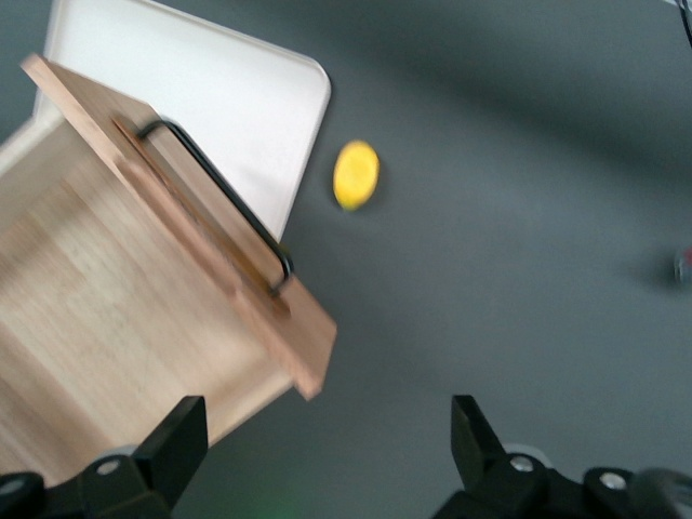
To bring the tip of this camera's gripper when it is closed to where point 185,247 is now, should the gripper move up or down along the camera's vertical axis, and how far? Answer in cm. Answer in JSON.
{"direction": "up", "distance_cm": 6.1}

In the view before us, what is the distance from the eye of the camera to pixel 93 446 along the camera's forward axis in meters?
0.387

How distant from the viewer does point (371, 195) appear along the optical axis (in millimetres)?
579

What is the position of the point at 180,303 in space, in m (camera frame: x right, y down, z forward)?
(-0.147, 0.038, 0.358)

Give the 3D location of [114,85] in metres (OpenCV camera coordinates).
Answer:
(-0.328, -0.240, 0.570)

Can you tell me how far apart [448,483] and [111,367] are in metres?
0.530

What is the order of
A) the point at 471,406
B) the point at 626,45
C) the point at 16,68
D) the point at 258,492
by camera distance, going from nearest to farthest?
the point at 471,406
the point at 626,45
the point at 16,68
the point at 258,492

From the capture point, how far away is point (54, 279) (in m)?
0.362

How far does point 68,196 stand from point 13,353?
16.1 centimetres

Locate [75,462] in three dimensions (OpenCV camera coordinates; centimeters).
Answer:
(-25.9, 19.0, 38.6)

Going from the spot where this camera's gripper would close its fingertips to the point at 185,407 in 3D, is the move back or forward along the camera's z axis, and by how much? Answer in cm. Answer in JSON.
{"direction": "back", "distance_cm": 2.4}

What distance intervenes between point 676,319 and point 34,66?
756 millimetres

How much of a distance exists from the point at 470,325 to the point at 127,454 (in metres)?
0.553

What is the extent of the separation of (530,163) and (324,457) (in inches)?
21.10

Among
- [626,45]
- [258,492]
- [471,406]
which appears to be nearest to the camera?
[471,406]

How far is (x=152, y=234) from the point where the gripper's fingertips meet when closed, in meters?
0.258

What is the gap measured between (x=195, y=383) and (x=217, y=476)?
396 mm

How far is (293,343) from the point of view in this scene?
0.883 feet

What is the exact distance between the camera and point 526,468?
0.302 feet

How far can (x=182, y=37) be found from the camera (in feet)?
1.820

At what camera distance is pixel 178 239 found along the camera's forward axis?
0.781 feet

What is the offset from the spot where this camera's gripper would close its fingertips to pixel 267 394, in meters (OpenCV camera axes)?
(-0.052, 0.045, 0.150)

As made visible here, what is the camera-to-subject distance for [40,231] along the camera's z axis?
35.2 centimetres

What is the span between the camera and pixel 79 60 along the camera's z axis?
56.7 cm

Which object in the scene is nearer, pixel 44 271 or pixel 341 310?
pixel 44 271

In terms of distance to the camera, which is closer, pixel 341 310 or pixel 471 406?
pixel 471 406

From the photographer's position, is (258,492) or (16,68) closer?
(16,68)
